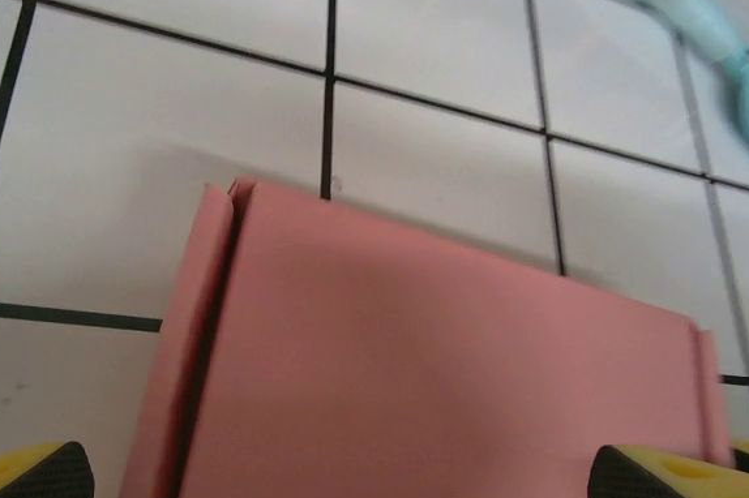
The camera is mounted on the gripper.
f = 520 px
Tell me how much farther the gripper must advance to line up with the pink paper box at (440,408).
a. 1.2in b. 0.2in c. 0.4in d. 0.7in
a
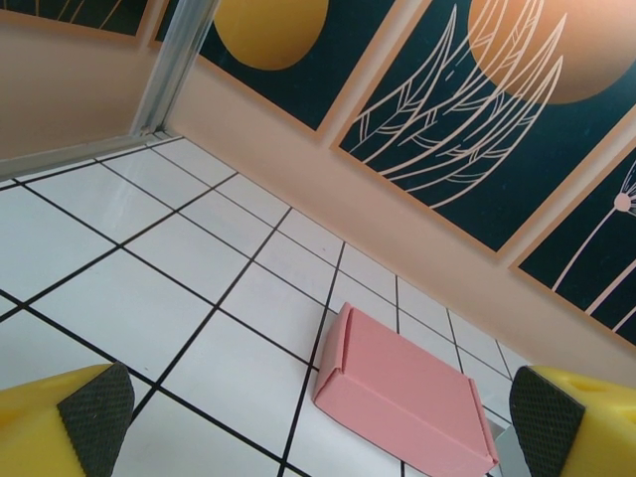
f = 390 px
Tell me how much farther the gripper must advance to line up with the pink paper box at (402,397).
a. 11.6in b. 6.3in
b
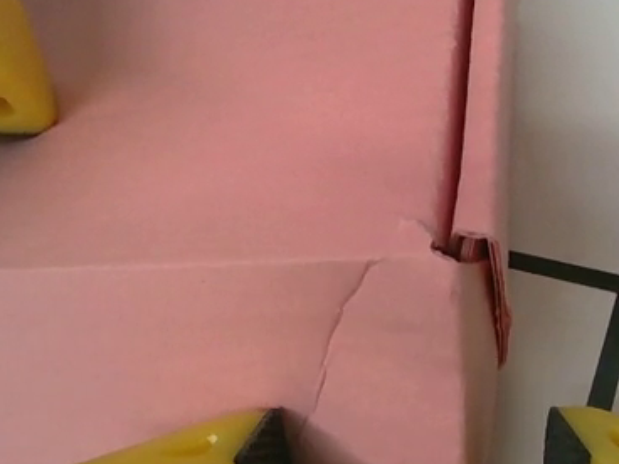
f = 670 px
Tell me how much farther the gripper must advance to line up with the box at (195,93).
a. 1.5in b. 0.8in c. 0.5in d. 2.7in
a
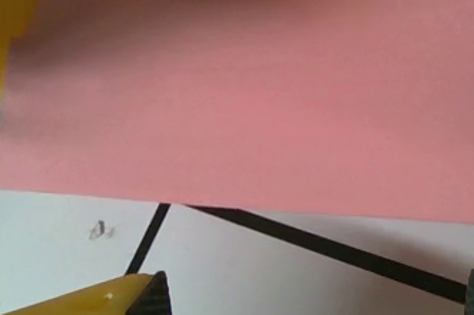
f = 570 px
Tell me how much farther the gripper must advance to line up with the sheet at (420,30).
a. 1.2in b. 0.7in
a
